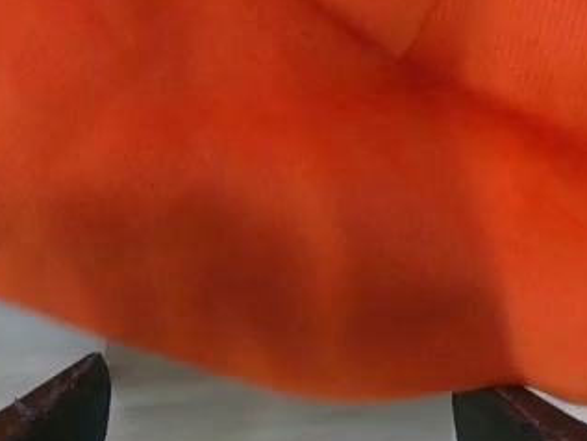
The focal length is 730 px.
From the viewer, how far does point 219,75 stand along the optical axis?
12.7 cm

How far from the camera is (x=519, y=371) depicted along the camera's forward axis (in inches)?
5.39

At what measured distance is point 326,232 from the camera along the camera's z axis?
0.128 meters

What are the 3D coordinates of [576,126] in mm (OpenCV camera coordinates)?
(49, -16, 127)

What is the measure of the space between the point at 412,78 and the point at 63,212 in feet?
0.212

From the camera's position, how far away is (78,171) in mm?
126

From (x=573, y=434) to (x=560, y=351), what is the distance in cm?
3.5

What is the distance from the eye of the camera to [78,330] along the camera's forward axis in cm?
14.9

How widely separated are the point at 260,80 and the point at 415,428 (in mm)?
80

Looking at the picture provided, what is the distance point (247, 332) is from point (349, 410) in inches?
1.28

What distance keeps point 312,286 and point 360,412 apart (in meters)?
0.038

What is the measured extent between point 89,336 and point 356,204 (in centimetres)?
6.3

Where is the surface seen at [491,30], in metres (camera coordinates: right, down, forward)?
(0.032, -0.031, 0.121)

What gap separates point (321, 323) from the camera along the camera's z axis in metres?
0.133

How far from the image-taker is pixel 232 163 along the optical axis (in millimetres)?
126

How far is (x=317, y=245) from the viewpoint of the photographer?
0.128 metres

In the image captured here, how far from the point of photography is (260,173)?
0.126 metres

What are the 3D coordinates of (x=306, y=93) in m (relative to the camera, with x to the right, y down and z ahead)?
(0.002, -0.022, 0.128)
